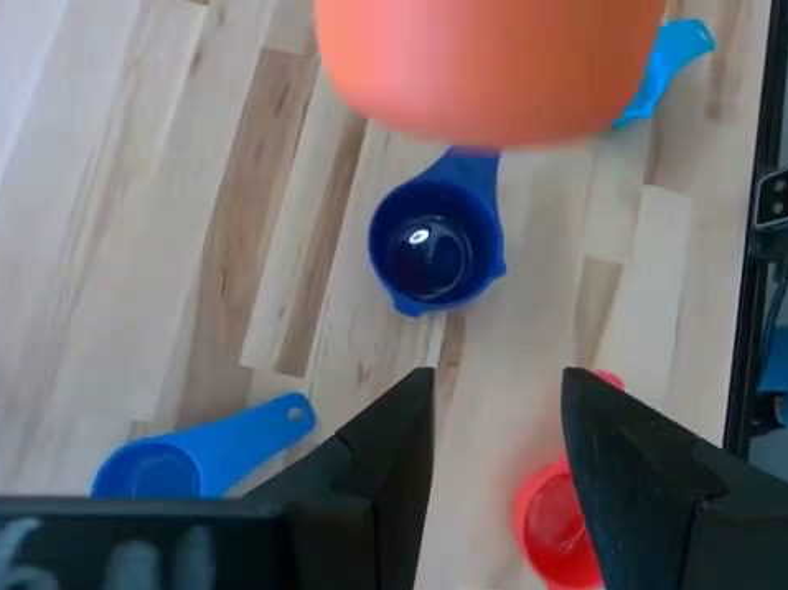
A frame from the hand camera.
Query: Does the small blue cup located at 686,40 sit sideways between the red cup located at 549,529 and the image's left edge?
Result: No.
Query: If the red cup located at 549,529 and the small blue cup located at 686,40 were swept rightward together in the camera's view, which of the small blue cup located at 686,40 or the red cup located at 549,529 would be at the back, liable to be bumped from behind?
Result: The red cup.
